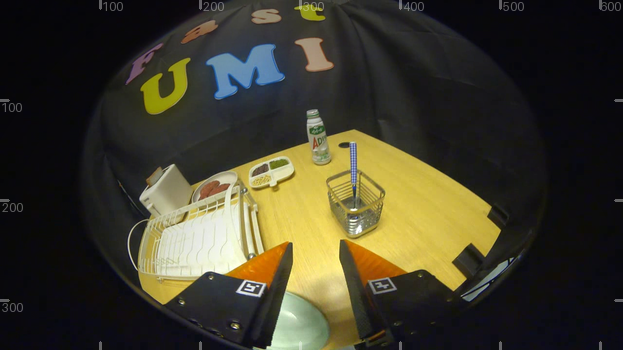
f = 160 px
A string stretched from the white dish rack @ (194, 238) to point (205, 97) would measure 674 millimeters.
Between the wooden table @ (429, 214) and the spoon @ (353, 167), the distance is 211 millimeters.
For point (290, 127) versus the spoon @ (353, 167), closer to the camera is the spoon @ (353, 167).
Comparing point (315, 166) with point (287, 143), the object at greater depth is point (287, 143).
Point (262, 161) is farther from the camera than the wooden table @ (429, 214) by 367 millimeters.
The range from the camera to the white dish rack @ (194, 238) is 318 millimeters.
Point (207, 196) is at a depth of 453 millimeters.
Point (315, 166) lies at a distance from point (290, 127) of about 372 millimeters.
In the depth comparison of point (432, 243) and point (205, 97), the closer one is point (432, 243).
